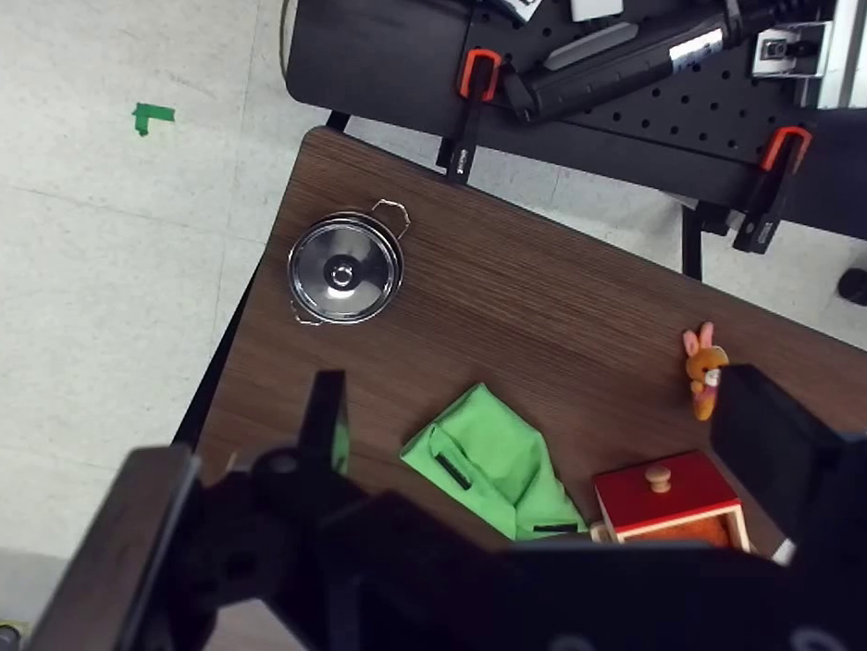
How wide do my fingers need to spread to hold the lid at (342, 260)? about 94 millimeters
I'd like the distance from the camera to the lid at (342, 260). about 577 millimeters
